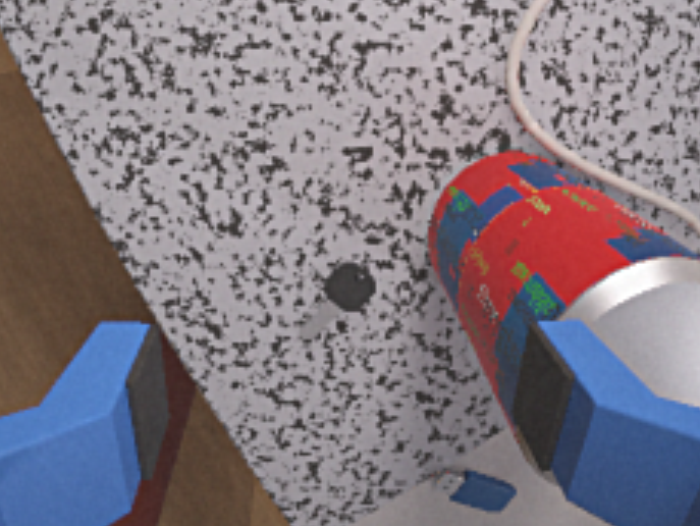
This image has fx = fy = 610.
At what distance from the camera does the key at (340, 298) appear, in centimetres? 24.6 centimetres
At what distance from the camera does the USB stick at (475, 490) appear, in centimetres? 28.5 centimetres
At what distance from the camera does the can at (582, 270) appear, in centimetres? 13.0 centimetres
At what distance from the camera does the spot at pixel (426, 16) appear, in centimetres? 21.1 centimetres
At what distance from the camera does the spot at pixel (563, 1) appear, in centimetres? 21.1 centimetres
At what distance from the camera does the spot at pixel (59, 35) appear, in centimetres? 20.2 centimetres
